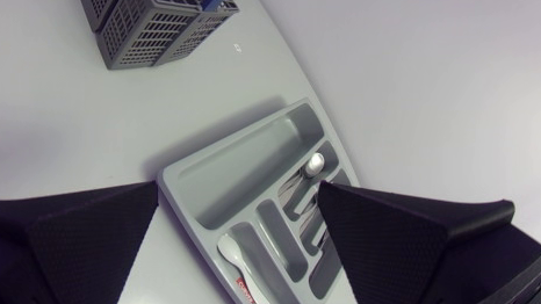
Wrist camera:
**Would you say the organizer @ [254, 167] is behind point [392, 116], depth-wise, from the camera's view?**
no

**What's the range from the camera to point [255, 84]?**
503 millimeters

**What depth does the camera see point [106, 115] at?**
243 millimeters

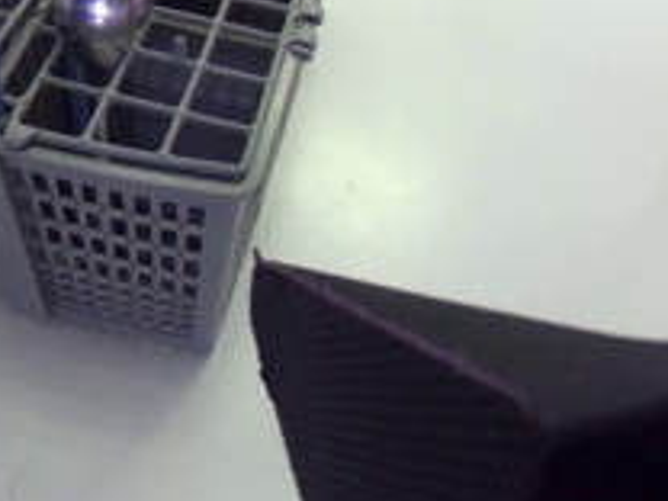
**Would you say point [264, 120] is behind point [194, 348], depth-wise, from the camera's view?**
no

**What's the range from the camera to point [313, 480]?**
95 millimeters

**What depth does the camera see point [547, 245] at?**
326 millimeters

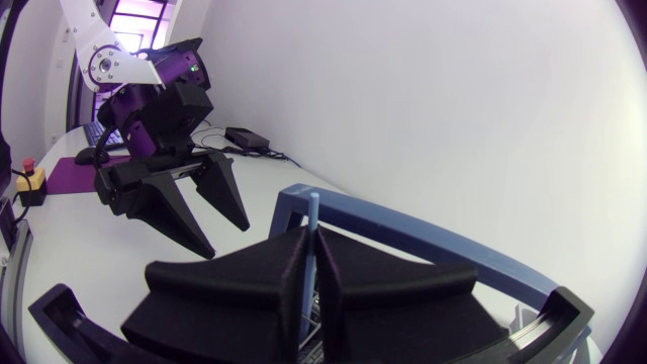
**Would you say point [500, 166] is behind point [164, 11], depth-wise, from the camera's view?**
no

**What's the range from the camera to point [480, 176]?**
500 millimeters

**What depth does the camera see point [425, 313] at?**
36 millimeters

